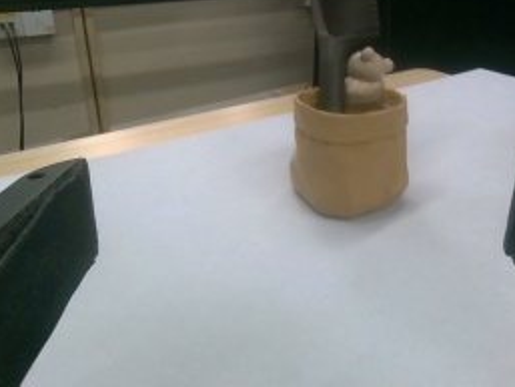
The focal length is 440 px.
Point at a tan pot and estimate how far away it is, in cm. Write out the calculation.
Location: (349, 161)
Opposite edges: (295, 154), (405, 154)
Size in pixels = 405 - 295 = 110 px
Physical size ≈ 7.5 cm
Depth = focal length × physical size / size in pixels = 440 × 7.5 / 110 = 30.0 cm
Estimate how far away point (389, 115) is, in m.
0.275
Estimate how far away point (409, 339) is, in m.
0.210
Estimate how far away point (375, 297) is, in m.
0.235
